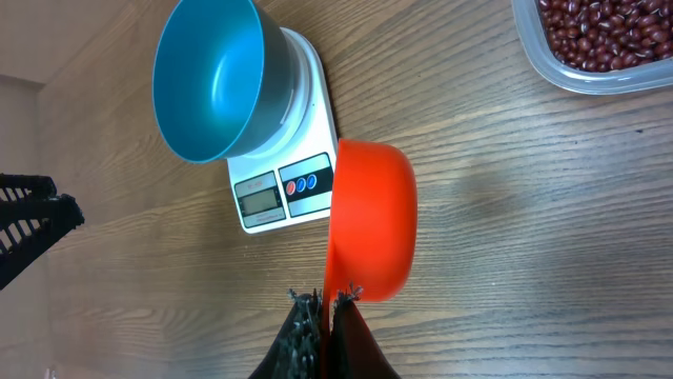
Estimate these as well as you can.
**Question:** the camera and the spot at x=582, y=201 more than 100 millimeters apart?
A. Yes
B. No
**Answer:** A

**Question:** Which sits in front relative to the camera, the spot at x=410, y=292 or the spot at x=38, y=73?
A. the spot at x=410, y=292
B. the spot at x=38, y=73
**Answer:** A

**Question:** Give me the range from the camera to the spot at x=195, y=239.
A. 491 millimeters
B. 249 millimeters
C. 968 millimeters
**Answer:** A

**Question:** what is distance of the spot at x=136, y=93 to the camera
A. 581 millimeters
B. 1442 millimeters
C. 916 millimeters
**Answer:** A

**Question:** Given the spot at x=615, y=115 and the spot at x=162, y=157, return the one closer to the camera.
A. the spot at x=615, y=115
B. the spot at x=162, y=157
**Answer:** A

